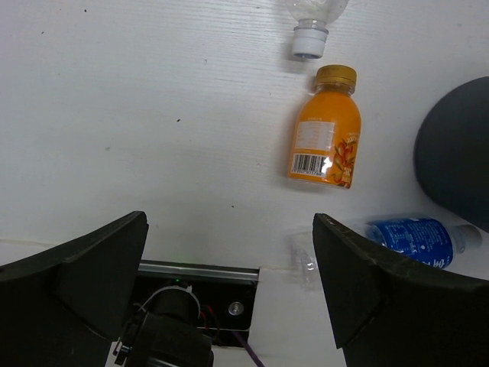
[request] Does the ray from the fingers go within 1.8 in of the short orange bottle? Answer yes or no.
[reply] No
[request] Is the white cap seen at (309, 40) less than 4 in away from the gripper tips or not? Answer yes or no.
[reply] No
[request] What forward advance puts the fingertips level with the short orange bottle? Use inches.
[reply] 5.1
